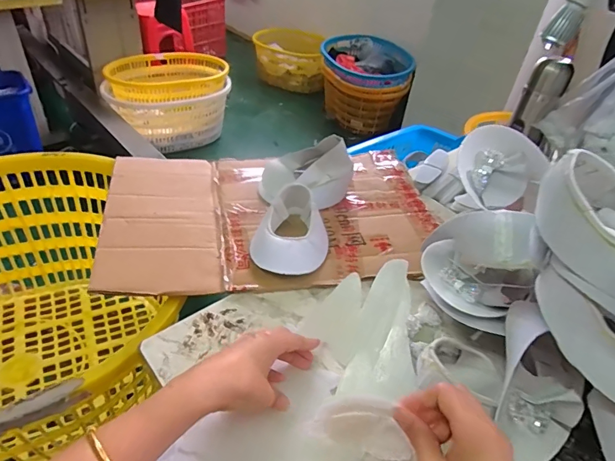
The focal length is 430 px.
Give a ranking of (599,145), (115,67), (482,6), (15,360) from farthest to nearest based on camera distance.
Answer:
(115,67)
(482,6)
(15,360)
(599,145)

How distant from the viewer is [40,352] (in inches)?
30.29

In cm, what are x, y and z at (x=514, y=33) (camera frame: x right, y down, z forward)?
(95.3, -90.9, 200.2)

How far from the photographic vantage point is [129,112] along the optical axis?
2.153m

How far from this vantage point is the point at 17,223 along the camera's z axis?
0.781 meters

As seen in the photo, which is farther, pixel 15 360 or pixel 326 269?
pixel 15 360

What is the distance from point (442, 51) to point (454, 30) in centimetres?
10.2

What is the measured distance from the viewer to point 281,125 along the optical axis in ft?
8.718

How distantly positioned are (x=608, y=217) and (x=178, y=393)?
40.2 centimetres

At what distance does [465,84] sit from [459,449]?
7.169 ft

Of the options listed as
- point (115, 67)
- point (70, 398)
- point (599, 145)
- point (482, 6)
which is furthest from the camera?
point (115, 67)

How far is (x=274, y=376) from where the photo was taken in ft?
1.533

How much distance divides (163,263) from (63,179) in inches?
13.15

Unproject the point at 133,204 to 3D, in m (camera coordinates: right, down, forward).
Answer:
(-0.261, -0.038, 0.632)

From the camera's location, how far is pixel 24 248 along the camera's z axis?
81.5 cm

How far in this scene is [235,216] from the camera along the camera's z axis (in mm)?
671

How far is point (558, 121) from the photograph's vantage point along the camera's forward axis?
2.322 feet

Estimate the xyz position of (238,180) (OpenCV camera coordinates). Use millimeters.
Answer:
(-121, -87, 742)

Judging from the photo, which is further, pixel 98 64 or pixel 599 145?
pixel 98 64

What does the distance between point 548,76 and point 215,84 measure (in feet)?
6.086

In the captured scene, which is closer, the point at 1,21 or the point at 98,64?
the point at 1,21

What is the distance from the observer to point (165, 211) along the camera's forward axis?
2.125ft

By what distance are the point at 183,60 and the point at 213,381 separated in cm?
248.5
